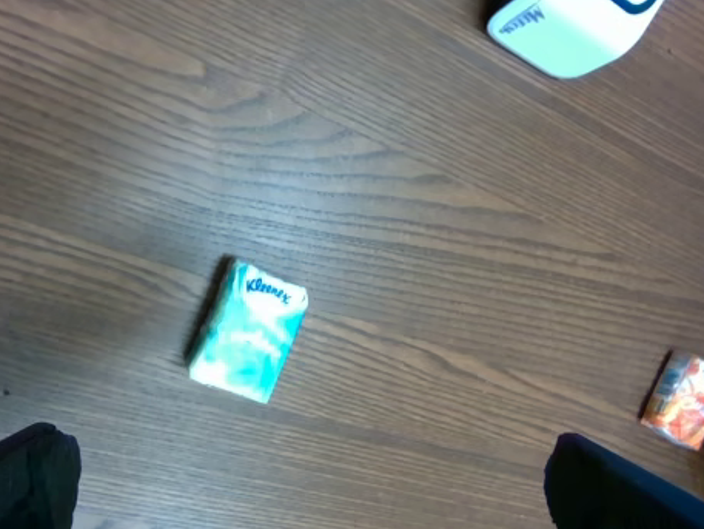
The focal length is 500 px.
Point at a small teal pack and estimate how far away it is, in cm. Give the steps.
Pixel: (251, 324)
Edges: (224, 389), (273, 276)
Apparent span = √((273 − 224)² + (389 − 276)²) = 123 px
Actual span ≈ 7.3 cm
Distance from the camera = focal length × actual span ÷ apparent span = 500 × 7.3 ÷ 123 = 29.7 cm
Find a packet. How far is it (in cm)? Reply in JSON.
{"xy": [693, 381], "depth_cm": 43.9}
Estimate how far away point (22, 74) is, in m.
0.270
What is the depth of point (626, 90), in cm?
41.3
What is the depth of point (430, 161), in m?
0.358
